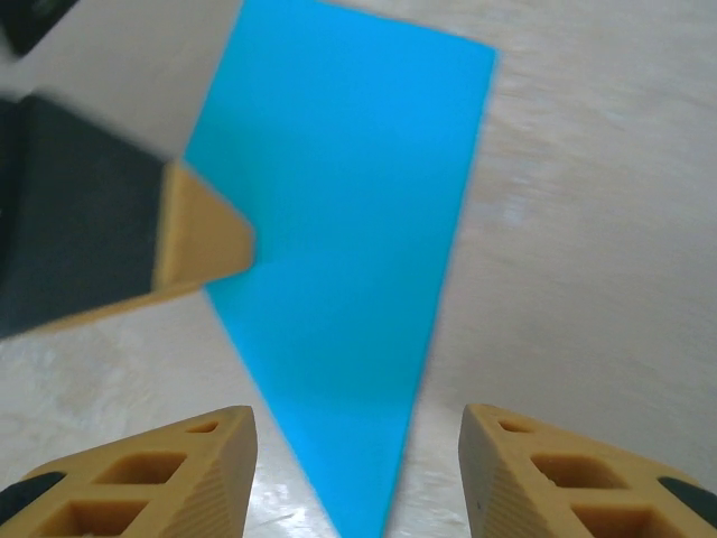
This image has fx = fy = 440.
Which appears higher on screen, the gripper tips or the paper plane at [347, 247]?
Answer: the paper plane at [347, 247]
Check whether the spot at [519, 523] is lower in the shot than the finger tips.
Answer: yes
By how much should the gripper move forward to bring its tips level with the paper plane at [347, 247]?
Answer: 9.0 centimeters
